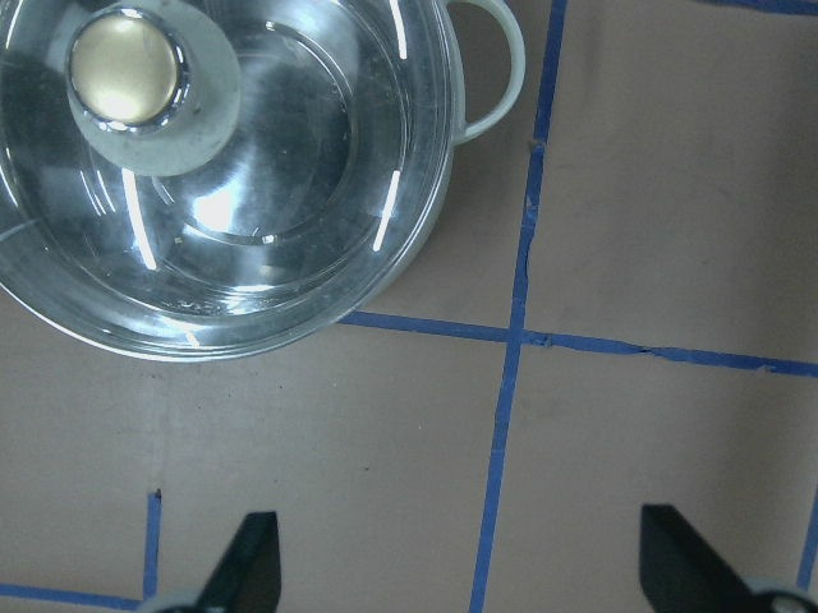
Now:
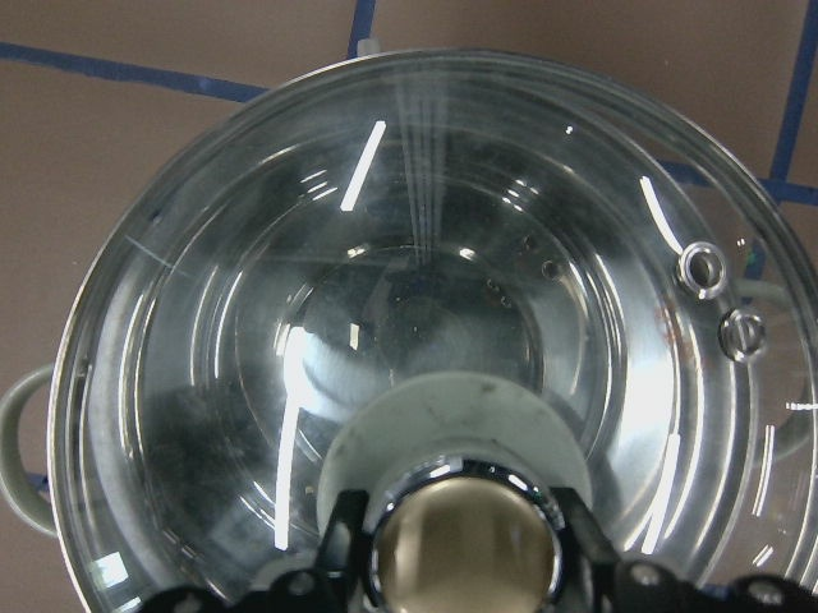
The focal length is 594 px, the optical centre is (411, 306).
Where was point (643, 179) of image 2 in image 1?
out of view
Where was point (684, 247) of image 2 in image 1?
out of view
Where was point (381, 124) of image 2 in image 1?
out of view
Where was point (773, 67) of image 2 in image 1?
out of view
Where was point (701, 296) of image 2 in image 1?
out of view
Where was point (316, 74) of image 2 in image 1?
out of view
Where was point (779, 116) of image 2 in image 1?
out of view
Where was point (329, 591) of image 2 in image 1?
on the gripper
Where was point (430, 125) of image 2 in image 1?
out of view
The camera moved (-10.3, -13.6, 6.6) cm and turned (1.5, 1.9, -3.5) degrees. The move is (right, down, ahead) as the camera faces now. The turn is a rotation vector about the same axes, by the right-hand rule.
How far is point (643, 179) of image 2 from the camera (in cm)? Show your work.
In image 1: out of view, so can't triangulate
Depth ≈ 19.0 cm
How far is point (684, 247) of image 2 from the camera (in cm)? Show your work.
In image 1: out of view, so can't triangulate
Depth ≈ 19.5 cm
